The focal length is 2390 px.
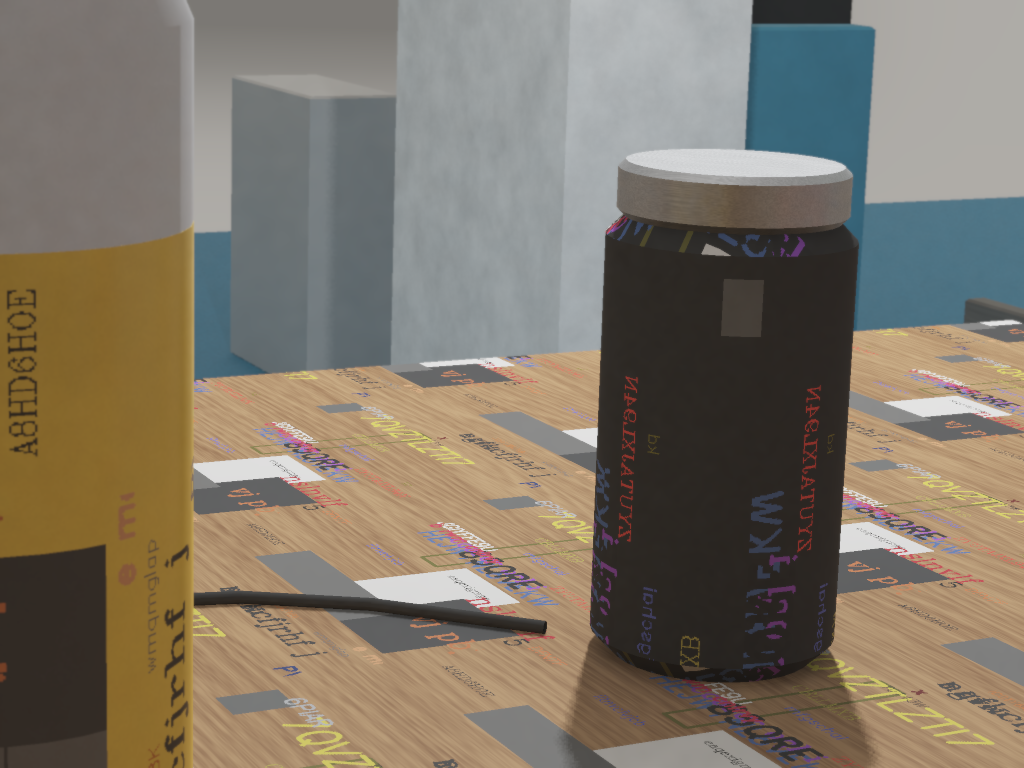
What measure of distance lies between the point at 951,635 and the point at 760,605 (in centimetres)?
8.4

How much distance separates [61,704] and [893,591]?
375 millimetres

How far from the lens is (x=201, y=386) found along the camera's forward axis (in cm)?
97.8

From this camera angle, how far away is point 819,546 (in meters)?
0.64

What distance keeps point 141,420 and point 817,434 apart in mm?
265

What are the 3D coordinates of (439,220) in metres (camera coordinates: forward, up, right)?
(2.626, 0.180, -0.080)

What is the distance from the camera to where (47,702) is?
0.41m

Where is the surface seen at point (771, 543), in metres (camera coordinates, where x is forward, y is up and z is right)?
(0.631, -0.042, 0.069)

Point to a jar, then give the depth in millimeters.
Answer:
(723,412), 622 millimeters

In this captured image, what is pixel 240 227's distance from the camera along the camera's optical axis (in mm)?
4124

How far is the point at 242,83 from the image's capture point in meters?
4.07

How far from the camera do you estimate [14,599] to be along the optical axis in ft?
1.31

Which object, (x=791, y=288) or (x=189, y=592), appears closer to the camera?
(x=189, y=592)

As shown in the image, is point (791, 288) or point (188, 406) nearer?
point (188, 406)

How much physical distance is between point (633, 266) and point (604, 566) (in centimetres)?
8.5

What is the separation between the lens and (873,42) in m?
2.87

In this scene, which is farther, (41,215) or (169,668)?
(169,668)

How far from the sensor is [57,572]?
1.323 ft
